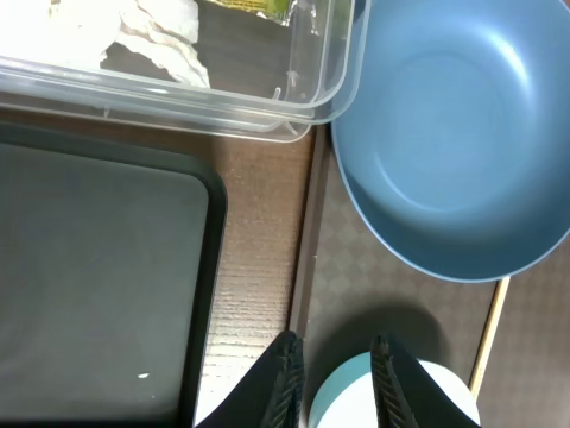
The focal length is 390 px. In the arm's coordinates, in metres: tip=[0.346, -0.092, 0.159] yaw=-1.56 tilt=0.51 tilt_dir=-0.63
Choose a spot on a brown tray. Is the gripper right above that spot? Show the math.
Brown tray: at (362, 295)
Going straight down, the gripper lands at: (250, 252)
Gap right in the picture ≈ 0.079 m
Gap up in the picture ≈ -0.033 m
Picture right, in the arm's axes = (cos(yaw), sin(yaw)) = (cos(-1.56), sin(-1.56)) = (0.011, -1.000)
Picture up, in the arm's axes = (-sin(yaw), cos(yaw)) = (1.000, 0.011)
Move = gap right × picture right + gap up × picture up = 0.079 × (0.011, -1.000) + (-0.033) × (1.000, 0.011) = (-0.032, -0.079) m
Goal = tip + move = (0.346, -0.092) + (-0.032, -0.079) = (0.314, -0.171) m
Length of the move = √((-0.032)² + (-0.079)²) = 0.085 m
Lined up (within 0.02 m)? 0.085 ≥ 0.02, so no
